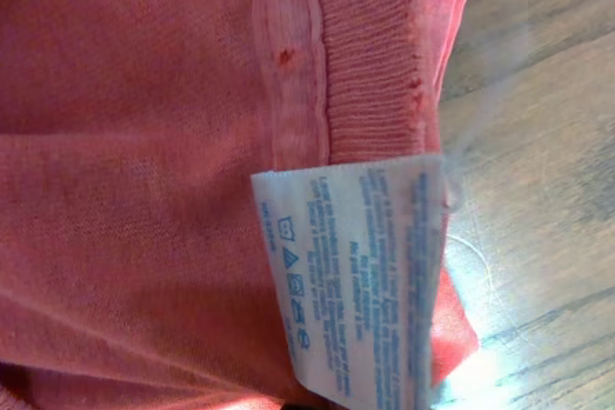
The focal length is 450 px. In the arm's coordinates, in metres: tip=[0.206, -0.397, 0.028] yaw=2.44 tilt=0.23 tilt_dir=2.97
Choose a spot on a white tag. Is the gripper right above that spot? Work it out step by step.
White tag: pixel (374, 362)
Going straight down, the gripper lands at: (326, 302)
Gap right in the image ≈ -0.001 m
Gap up in the image ≈ 0.021 m, ignoring height (the point only appears below the landing spot because of the viewpoint)
Image right, in the arm's axes = (cos(yaw), sin(yaw)) = (cos(2.44), sin(2.44)) = (-0.764, 0.645)
Image up, in the arm's axes = (-sin(yaw), cos(yaw)) = (-0.645, -0.764)
Move = gap right * image right + gap up * image up = -0.001 * (-0.764, 0.645) + 0.021 * (-0.645, -0.764) = (-0.013, -0.017) m
Target = tip + move = (0.206, -0.397) + (-0.013, -0.017) = (0.193, -0.414) m
Length of the move = sqrt((-0.013)^2 + (-0.017)^2) = 0.021 m
Lined up (within 0.02 m)? 0.021 >= 0.02, so no
